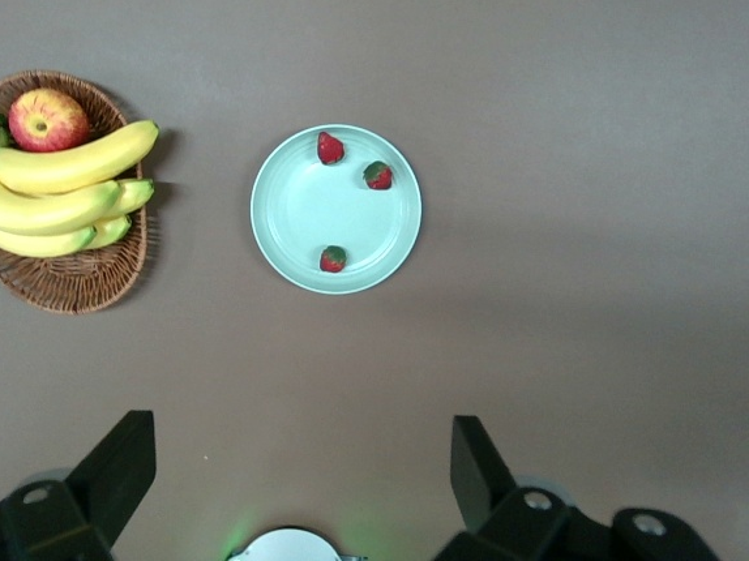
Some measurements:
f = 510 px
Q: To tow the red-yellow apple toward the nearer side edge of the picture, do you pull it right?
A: no
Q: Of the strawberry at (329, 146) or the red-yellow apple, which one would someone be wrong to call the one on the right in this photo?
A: the red-yellow apple
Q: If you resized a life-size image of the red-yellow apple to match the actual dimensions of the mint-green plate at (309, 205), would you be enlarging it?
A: yes
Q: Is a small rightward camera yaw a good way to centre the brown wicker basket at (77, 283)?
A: no
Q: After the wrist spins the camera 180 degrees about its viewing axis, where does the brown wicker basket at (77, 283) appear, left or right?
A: right
